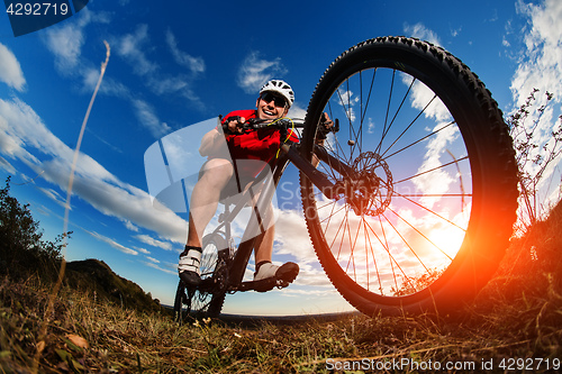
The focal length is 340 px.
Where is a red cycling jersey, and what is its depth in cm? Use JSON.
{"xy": [255, 143], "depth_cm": 223.2}
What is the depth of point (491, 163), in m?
1.094
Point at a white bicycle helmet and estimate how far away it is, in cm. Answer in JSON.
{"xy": [279, 90], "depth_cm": 255.4}
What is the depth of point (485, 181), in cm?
111.3
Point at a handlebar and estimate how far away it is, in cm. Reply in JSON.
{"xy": [278, 124], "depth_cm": 190.2}
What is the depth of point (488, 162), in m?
1.103
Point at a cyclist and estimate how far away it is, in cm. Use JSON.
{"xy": [236, 179], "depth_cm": 223.9}
